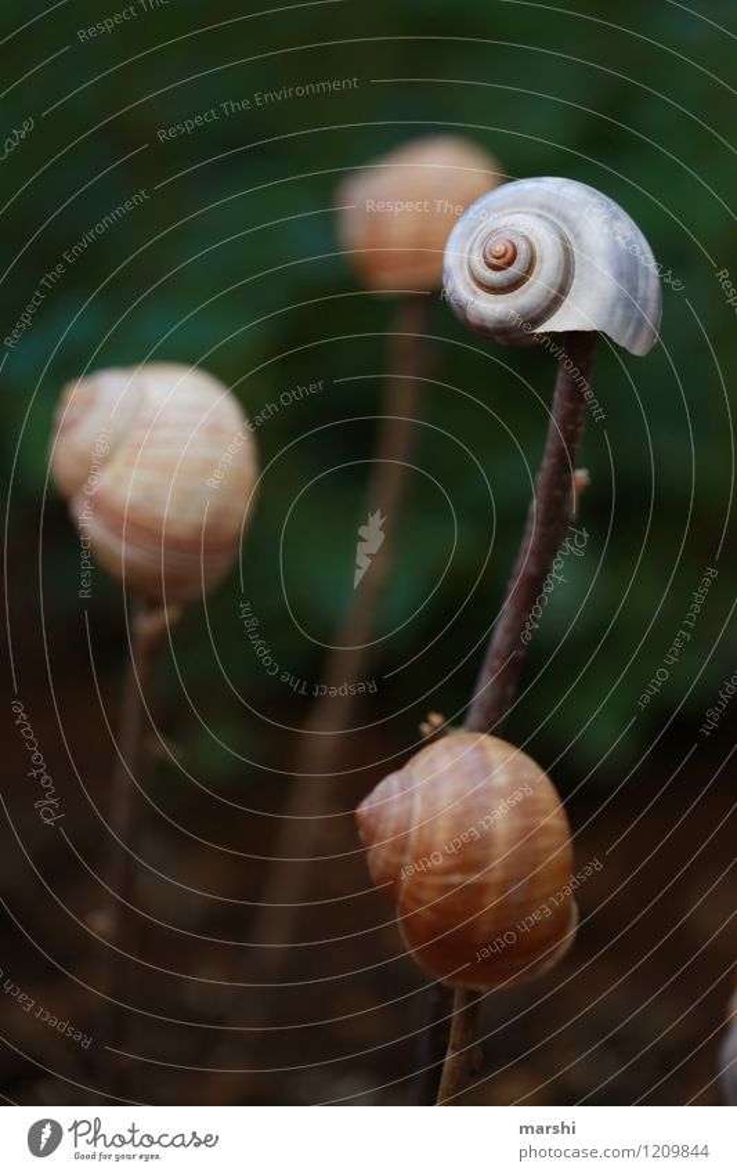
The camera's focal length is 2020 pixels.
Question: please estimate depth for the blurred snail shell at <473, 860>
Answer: around 270 mm

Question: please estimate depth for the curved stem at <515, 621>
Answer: around 277 mm

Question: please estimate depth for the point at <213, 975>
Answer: around 457 mm

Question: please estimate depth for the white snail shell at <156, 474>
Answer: around 317 mm

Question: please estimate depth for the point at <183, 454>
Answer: around 313 mm

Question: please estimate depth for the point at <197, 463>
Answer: around 312 mm

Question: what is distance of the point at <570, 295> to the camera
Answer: around 255 mm

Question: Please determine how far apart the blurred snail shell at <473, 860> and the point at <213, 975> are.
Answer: around 199 mm

